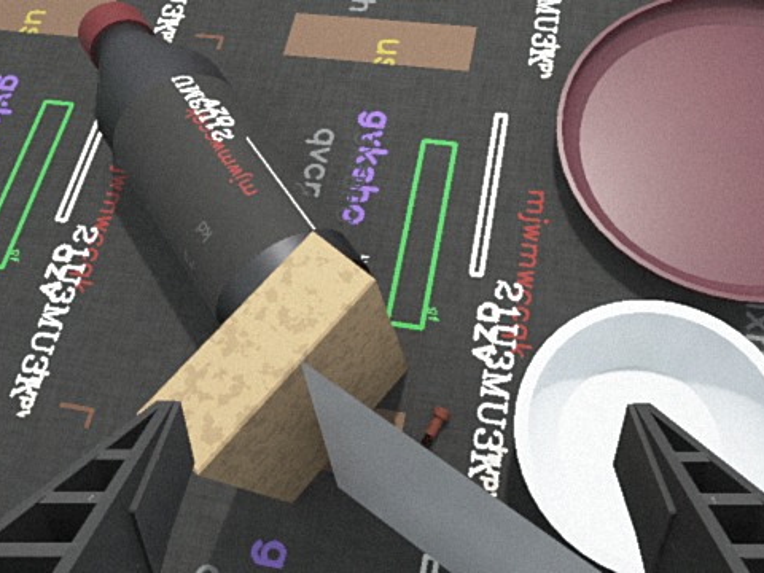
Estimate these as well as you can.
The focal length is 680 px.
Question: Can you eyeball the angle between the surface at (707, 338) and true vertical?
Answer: About 13 degrees.

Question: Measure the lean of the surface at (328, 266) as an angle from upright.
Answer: About 90 degrees.

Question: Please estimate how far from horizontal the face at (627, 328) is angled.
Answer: About 69 degrees.

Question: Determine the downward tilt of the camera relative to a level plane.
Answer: About 67 degrees.

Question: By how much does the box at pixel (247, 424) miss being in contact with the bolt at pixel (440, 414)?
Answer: About 19 mm.

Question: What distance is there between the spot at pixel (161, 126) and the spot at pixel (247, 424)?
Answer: About 134 mm.

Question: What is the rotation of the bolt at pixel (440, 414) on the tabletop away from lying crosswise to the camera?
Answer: About 59 degrees.

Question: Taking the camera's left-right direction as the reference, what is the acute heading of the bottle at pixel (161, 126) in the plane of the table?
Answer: About 56 degrees.

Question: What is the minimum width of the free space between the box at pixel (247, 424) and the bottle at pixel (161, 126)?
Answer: About 9 mm.

